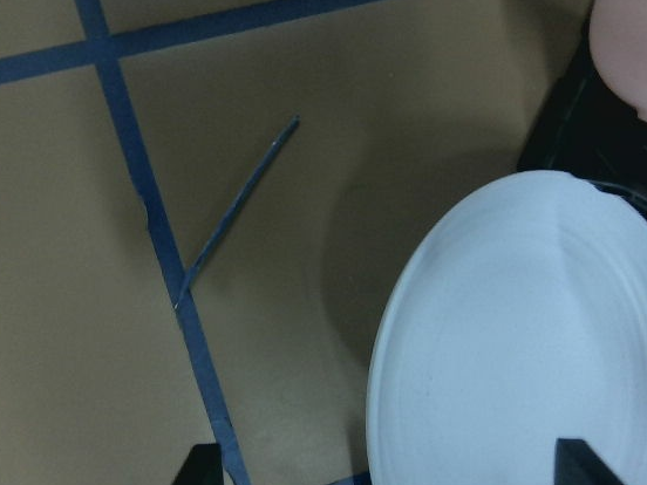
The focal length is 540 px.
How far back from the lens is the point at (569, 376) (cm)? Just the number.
27.3
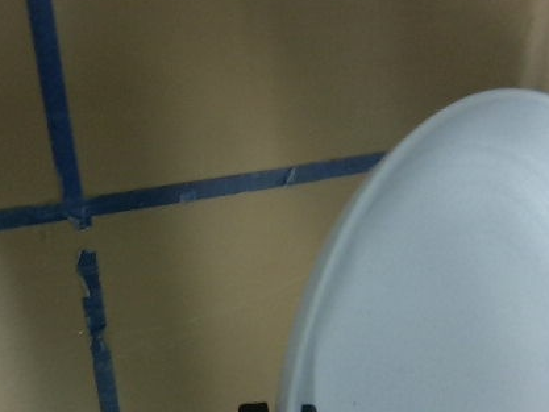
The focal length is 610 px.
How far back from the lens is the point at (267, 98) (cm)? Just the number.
28.9
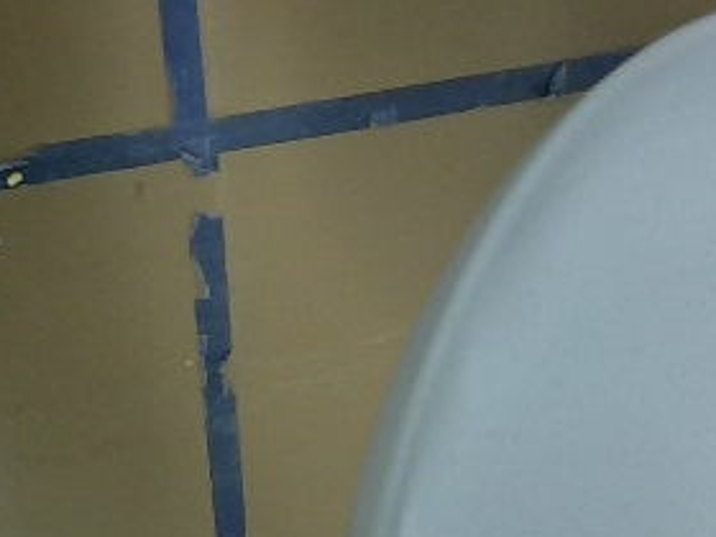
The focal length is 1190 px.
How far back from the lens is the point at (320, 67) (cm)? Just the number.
31.2
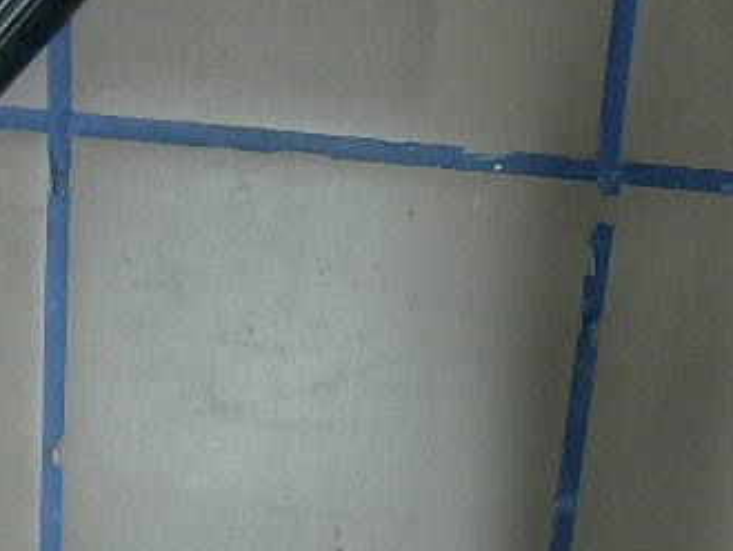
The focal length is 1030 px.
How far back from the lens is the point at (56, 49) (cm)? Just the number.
45.0
